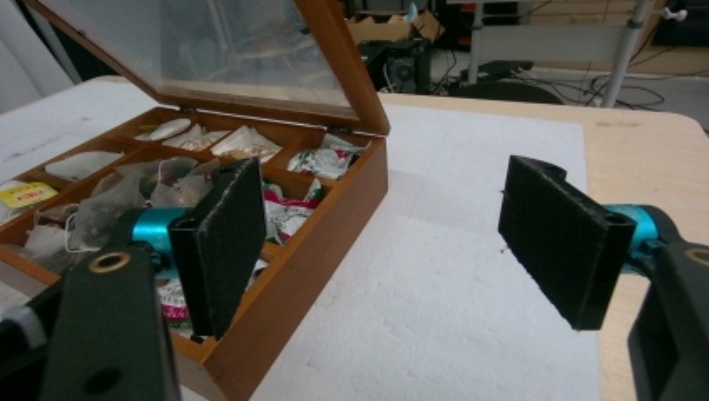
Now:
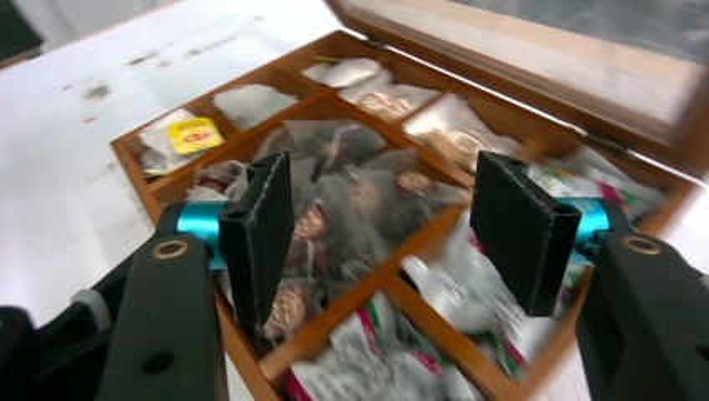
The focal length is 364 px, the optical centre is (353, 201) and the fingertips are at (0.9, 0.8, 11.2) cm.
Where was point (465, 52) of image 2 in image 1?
[244, 98]
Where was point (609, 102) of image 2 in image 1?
[323, 105]
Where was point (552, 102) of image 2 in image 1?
[301, 115]
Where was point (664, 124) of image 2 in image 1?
[348, 107]
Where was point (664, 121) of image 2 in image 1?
[346, 105]
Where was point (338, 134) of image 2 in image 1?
[161, 165]
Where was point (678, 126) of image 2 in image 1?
[352, 106]
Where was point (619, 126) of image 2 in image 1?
[335, 116]
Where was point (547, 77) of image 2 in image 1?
[290, 100]
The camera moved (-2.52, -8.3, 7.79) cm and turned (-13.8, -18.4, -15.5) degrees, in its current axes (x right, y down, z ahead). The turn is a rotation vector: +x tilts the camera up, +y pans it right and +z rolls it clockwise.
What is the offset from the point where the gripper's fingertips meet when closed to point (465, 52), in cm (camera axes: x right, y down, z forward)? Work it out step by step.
In image 1: (244, 98)
Lens distortion: small
Corrected for the turn = (244, 98) rotated by (13.8, 18.4, 15.5) degrees = (404, -12)
Shift in y = -12 - 52 = -64 px
Pixels from centre = -12 - 201 = -213 px
Depth = (focal length * move down - pixels from centre * move ahead) / shift = (364 * (-8.3) - (-213) * 7.79) / (-64) = (-3021.2 - (-1659.27)) / (-64) = -1361.93 / (-64) = 21.3 cm
Right of the camera = (x - centre x) * depth / focal length = (465 - 353) * 21.3 / 364 = 6.6 cm
Down from the camera = (y - centre y) * depth / focal length = (52 - 201) * 21.3 / 364 = -8.7 cm
From the fingertips = (right, down, depth) - fingertips = (6.6, -8.7, 21.3) - (0.9, 0.8, 11.2) = (5.7, -9.5, 10.1) cm
Would the fingertips close on that exact spot? no
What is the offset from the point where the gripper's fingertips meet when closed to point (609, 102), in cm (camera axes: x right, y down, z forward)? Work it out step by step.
In image 1: (323, 105)
Lens distortion: small
Corrected for the turn = (323, 105) rotated by (13.8, 18.4, 15.5) degrees = (488, 9)
Shift in x = 488 - 609 = -121 px
Pixels from centre = 488 - 353 = 135 px
Depth = (focal length * move right - pixels from centre * move ahead) / shift = (364 * (-2.52) - 135 * 7.79) / (-121) = (-917.28 - 1051.65) / (-121) = -1968.93 / (-121) = 16.3 cm
Right of the camera ≈ 11.6 cm
Down from the camera ≈ -4.5 cm
From the fingertips = (right, down, depth) - fingertips = (11.6, -4.5, 16.3) - (0.9, 0.8, 11.2) = (10.7, -5.3, 5.1) cm
Would the fingertips close on that exact spot? no
